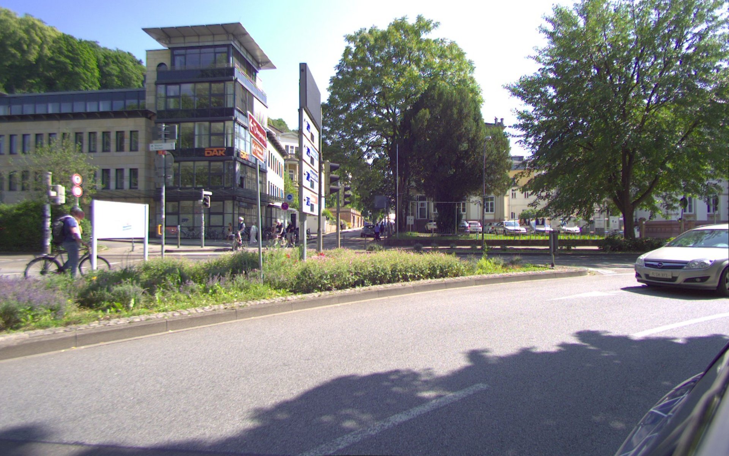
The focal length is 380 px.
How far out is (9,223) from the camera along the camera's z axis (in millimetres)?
20455

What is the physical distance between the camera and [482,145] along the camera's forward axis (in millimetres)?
28896

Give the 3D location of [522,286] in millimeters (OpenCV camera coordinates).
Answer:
(3899, 1452, 9043)

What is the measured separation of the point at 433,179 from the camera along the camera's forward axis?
3258 cm

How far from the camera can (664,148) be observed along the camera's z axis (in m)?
19.7

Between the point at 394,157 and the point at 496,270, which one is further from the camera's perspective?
the point at 394,157

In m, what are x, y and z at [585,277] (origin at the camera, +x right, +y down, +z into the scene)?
(6.21, 1.43, 10.38)

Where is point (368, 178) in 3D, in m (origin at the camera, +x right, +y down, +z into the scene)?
(1.14, -5.50, 47.96)

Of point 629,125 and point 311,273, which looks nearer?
point 311,273

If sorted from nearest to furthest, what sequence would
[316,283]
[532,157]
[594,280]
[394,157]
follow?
[316,283]
[594,280]
[532,157]
[394,157]

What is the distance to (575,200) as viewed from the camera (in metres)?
21.2

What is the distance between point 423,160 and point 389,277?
2050 centimetres

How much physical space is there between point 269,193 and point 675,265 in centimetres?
3855

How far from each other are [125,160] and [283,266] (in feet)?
108

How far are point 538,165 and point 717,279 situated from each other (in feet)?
59.3

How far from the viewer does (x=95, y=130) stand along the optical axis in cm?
3444

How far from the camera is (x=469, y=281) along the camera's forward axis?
30.4ft

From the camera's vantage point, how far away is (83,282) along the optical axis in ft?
22.4

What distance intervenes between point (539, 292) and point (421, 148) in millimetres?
20347

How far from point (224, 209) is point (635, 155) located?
29.3 meters

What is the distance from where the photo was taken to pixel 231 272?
944cm

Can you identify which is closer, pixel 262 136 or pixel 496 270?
pixel 262 136

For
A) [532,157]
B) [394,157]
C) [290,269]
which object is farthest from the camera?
[394,157]
